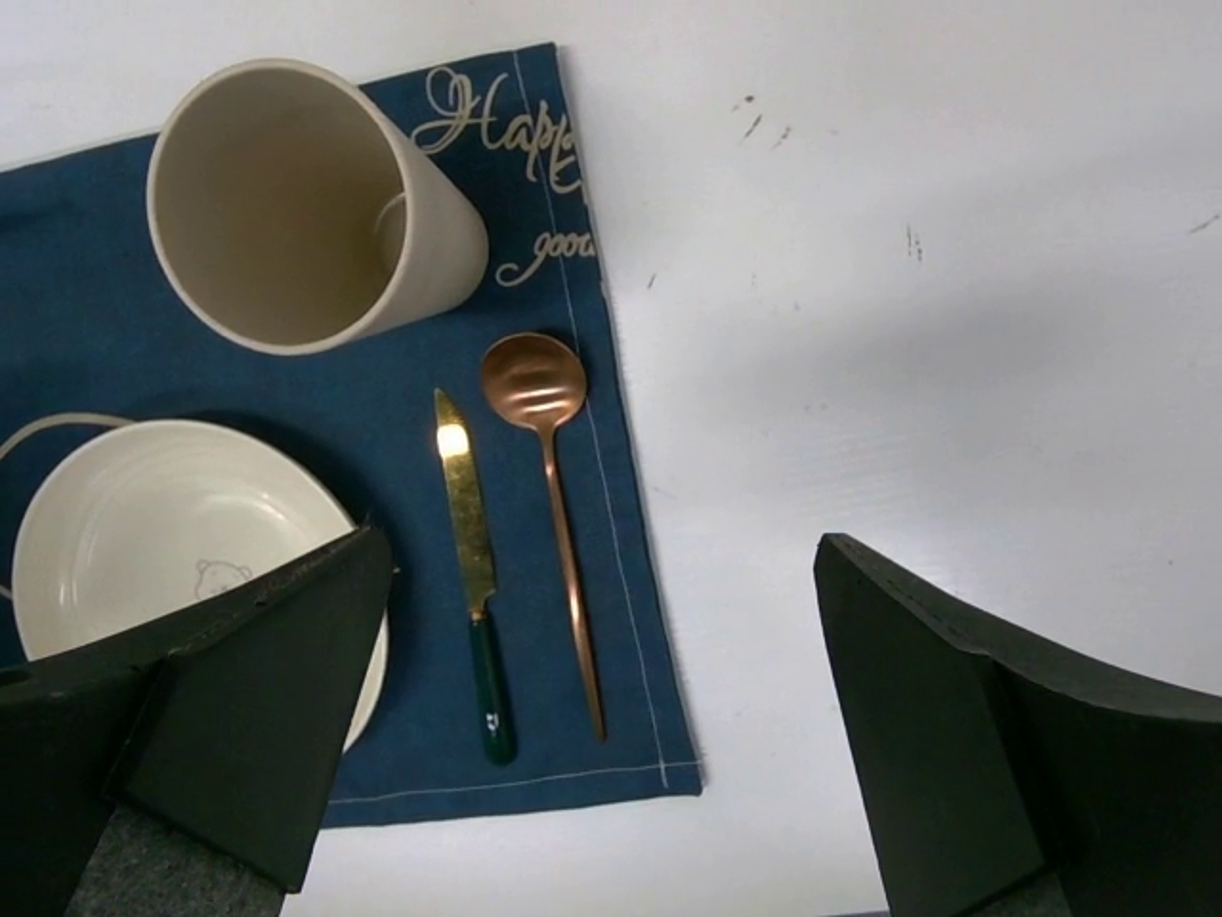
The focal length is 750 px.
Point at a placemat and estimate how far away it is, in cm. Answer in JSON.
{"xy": [100, 335], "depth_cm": 37.2}
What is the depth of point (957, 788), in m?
0.087
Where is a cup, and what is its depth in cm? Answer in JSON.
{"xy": [308, 230], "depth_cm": 30.0}
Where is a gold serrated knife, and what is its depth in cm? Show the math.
Location: (451, 428)
Endpoints: (449, 398), (504, 762)
Size in pixels = √((504 − 449)² + (762 − 398)²) = 368 px
True size ≈ 19.2 cm
Depth = focal length × true size ÷ size in pixels = 750 × 19.2 ÷ 368 = 39.1 cm
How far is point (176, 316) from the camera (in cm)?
36.6
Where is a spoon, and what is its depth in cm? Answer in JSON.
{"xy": [531, 377], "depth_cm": 33.8}
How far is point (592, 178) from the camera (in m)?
0.341
